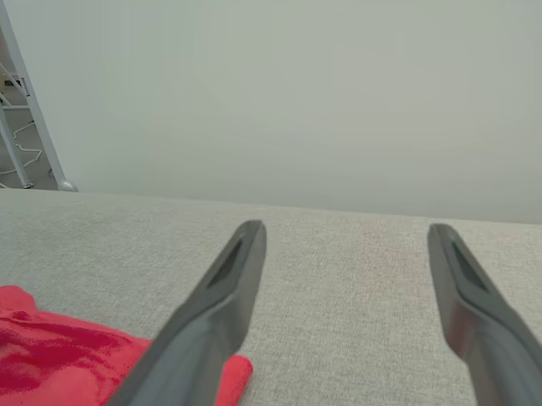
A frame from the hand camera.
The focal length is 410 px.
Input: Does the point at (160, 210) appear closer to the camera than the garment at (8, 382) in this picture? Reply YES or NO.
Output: NO
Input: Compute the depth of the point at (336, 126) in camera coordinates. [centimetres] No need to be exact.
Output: approx. 64 cm
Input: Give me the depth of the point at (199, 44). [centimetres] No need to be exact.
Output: approx. 66 cm
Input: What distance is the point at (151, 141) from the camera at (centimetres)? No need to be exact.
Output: approx. 79 cm
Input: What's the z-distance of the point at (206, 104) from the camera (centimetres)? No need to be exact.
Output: approx. 71 cm
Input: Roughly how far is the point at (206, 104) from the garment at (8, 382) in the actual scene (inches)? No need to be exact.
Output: approx. 21 in
